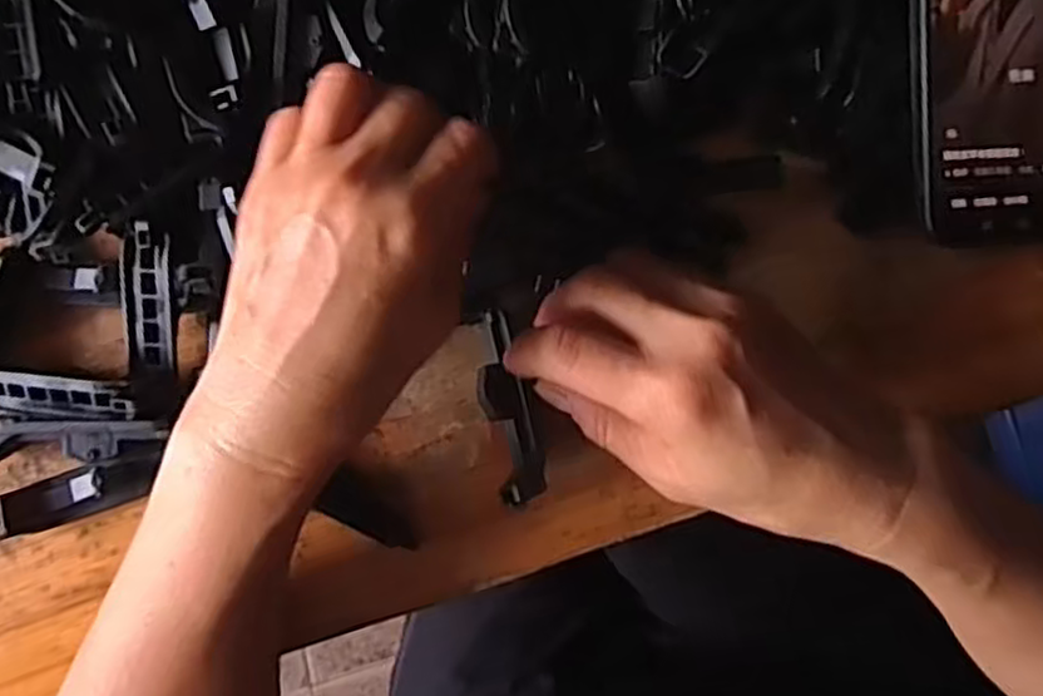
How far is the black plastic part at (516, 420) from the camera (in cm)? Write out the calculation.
Opposite edges: (487, 314), (530, 502)
Physical size ~ 7.1 cm
Size in the image = sqrt((530 - 487)**2 + (502 - 314)**2) = 193 px
Focal length ~ 850 px
Depth = focal length * physical size / size in the image = 850 * 7.1 / 193 = 31.3 cm
